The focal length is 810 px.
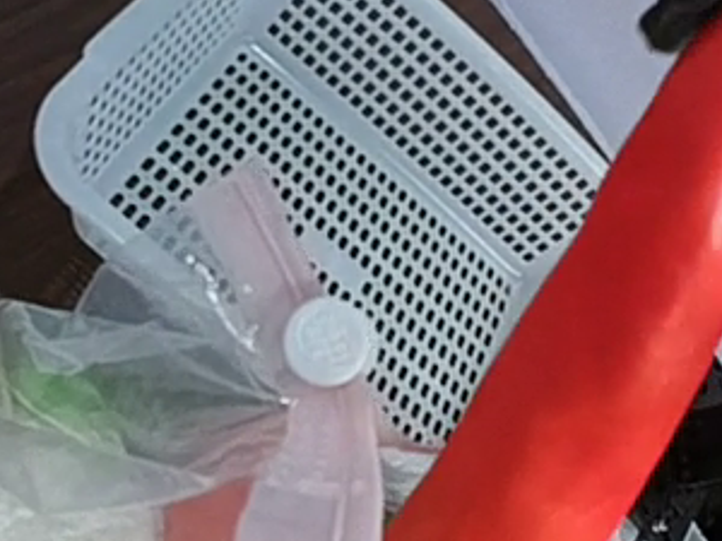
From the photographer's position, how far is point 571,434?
0.108m

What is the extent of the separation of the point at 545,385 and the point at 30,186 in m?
0.368

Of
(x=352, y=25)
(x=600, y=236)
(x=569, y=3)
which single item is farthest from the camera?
(x=569, y=3)

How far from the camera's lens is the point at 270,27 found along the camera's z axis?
510 millimetres

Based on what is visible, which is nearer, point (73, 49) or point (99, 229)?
point (99, 229)

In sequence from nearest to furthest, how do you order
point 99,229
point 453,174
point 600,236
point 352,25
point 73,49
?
point 600,236 → point 99,229 → point 73,49 → point 352,25 → point 453,174

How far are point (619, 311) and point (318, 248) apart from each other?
395mm

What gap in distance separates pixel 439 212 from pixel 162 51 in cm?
23.5

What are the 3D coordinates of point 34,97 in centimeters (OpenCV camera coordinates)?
(-18.6, -9.7, 42.9)

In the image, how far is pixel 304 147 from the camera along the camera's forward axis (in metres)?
0.515

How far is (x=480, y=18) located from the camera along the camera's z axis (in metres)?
0.686

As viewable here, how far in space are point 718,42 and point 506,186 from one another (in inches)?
17.48

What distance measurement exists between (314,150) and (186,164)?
9.0cm

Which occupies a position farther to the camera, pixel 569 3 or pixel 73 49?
pixel 569 3

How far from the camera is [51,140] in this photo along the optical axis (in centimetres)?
31.6

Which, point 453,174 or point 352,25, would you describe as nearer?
point 352,25

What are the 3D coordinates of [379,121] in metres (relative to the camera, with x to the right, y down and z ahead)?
(0.012, -0.101, 0.540)

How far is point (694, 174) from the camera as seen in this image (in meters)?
0.104

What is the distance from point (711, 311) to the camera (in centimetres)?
10.5

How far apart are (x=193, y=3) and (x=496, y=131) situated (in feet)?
0.717

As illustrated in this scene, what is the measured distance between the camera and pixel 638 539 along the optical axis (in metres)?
0.571

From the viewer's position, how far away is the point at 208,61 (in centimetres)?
48.7

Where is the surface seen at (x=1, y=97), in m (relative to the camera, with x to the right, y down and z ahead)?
(-0.203, -0.095, 0.417)
